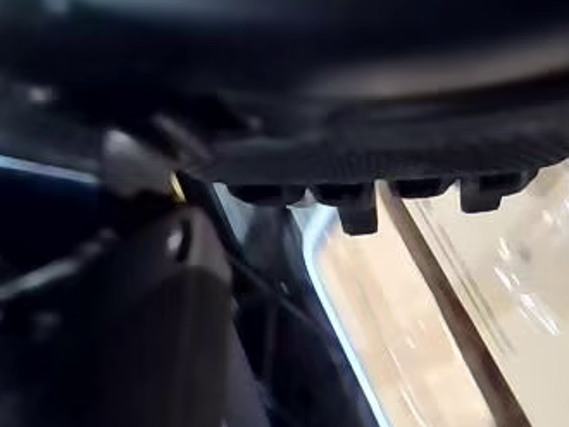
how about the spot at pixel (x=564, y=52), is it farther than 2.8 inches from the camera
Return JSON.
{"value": false}

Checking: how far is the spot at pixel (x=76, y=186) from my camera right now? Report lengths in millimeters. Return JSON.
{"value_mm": 59}

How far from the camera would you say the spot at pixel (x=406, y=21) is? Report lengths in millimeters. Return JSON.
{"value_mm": 48}

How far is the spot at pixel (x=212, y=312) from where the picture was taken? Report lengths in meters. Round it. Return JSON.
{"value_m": 0.07}

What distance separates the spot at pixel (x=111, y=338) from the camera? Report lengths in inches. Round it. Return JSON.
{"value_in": 2}

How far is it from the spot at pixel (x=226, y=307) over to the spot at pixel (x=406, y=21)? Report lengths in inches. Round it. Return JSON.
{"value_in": 2}

